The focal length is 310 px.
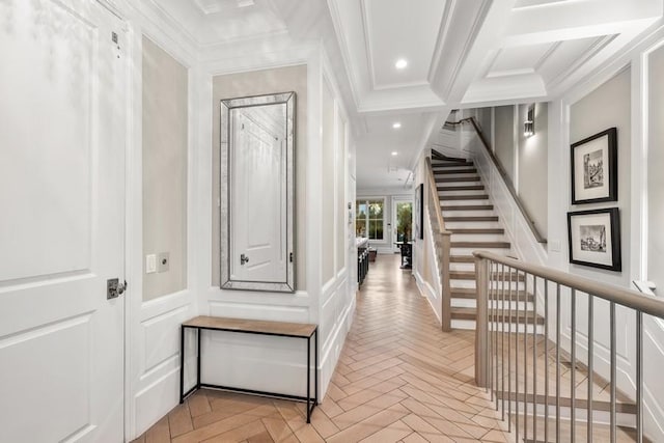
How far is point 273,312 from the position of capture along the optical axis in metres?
2.17

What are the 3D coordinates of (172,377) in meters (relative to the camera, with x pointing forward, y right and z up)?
(2.01, -1.04, -1.02)

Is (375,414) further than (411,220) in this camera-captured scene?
No

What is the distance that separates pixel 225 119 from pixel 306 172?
2.31 feet

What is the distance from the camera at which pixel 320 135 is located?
2.13 m

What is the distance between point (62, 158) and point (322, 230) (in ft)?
4.79

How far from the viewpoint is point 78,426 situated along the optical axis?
56.6 inches

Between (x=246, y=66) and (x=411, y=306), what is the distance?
3.76 meters

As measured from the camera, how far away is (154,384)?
186 cm

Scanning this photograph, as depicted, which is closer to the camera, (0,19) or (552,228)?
(0,19)

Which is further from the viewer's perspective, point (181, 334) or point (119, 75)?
point (181, 334)

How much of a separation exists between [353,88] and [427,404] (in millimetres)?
2629

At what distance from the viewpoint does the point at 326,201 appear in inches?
96.4

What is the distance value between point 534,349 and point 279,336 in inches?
58.1

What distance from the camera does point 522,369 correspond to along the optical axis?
2.56 m

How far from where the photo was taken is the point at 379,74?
116 inches

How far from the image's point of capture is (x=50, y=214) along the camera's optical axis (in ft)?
4.39

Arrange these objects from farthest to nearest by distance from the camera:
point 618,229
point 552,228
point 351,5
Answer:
point 552,228, point 618,229, point 351,5

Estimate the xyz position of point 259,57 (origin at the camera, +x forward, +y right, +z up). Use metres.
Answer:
(2.18, -0.51, 1.16)

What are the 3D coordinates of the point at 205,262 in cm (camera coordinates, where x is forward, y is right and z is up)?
(225, -92, -30)

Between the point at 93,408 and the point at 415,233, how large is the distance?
6.18m

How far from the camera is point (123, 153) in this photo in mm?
1681

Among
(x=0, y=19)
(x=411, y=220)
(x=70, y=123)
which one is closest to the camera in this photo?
(x=0, y=19)
